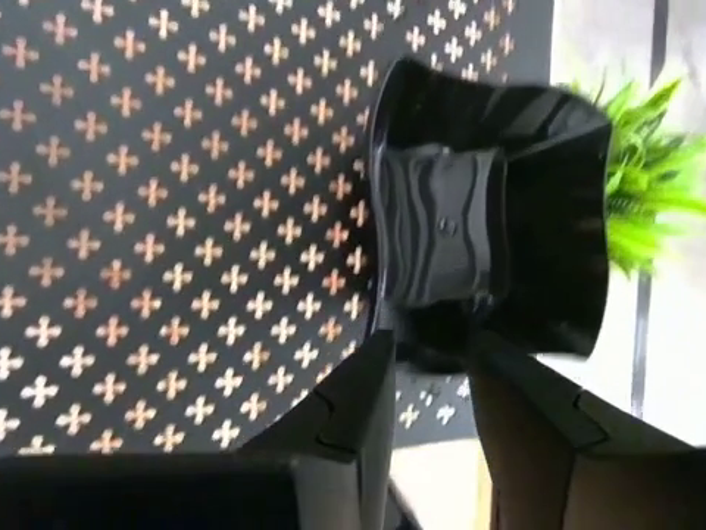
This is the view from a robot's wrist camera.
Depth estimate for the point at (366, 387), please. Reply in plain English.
The distance from the camera to the point at (366, 387) is 7.5 centimeters.

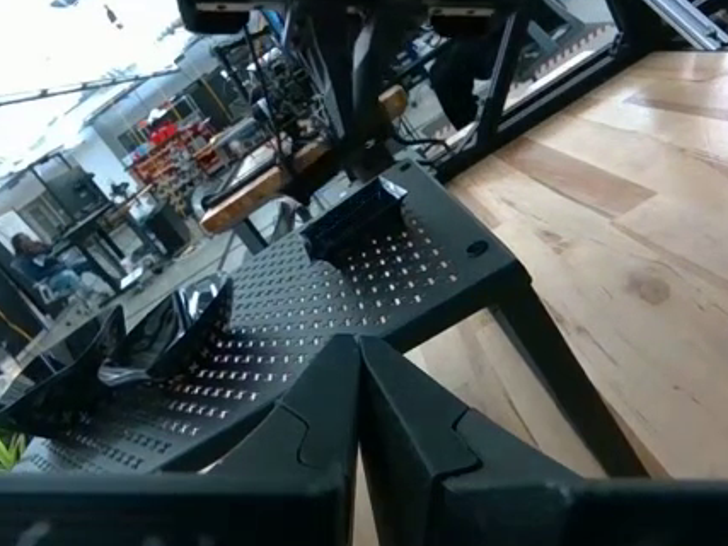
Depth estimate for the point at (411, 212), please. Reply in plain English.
The distance from the camera to the point at (411, 212) is 32.0 centimeters.

